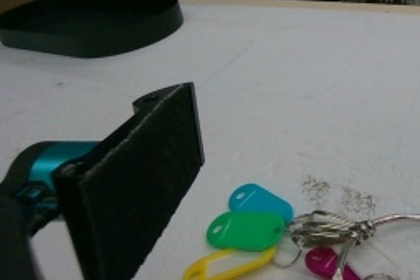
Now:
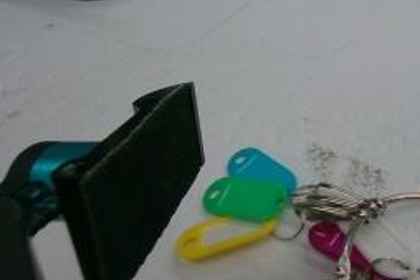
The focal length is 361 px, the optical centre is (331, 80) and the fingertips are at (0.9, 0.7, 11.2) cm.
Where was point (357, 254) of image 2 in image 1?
[350, 273]
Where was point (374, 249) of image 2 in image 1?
[366, 267]
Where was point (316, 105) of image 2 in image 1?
[310, 140]
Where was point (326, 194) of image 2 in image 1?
[321, 220]
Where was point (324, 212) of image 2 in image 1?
[320, 237]
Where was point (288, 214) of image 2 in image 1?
[286, 243]
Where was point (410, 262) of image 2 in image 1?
[400, 277]
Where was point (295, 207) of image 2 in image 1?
[292, 235]
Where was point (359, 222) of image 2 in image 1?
[351, 243]
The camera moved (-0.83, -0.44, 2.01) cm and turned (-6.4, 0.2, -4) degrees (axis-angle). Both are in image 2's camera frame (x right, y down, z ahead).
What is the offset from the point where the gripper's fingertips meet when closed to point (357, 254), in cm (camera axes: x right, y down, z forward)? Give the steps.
Match in image 1: (350, 273)
Lens distortion: small
Corrected for the turn = (350, 273) rotated by (6.4, -0.2, 4) degrees = (336, 225)
Shift in y = 225 - 254 = -29 px
Pixels from centre = 225 - 80 = 145 px
Depth = (focal length * move down - pixels from centre * move ahead) / shift = (361 * (-0.44) - 145 * 2.01) / (-29) = (-158.84 - 291.45) / (-29) = -450.29 / (-29) = 15.5 cm
Right of the camera = (x - centre x) * depth / focal length = (357 - 331) * 15.5 / 361 = 1.1 cm
Down from the camera = (y - centre y) * depth / focal length = (254 - 80) * 15.5 / 361 = 7.5 cm
Offset = (right, down, depth) - fingertips = (1.1, 7.5, 15.5) - (0.9, 0.7, 11.2) = (0.2, 6.8, 4.3) cm
Would the fingertips close on that exact spot? no
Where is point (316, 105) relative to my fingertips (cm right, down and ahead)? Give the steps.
Match in image 1: (310, 140)
Lens distortion: small
Corrected for the turn = (310, 140) rotated by (6.4, -0.2, 4) degrees = (306, 98)
Shift in x = 306 - 316 = -10 px
Pixels from centre = 306 - 331 = -25 px
Depth = (focal length * move right - pixels from centre * move ahead) / shift = (361 * (-0.83) - (-25) * 2.01) / (-10) = (-299.63 - (-50.25)) / (-10) = -249.38 / (-10) = 24.9 cm
Right of the camera = (x - centre x) * depth / focal length = (316 - 331) * 24.9 / 361 = -1.0 cm
Down from the camera = (y - centre y) * depth / focal length = (105 - 80) * 24.9 / 361 = 1.7 cm
Offset = (right, down, depth) - fingertips = (-1.0, 1.7, 24.9) - (0.9, 0.7, 11.2) = (-1.9, 1.0, 13.7) cm
Would the fingertips close on that exact spot? no
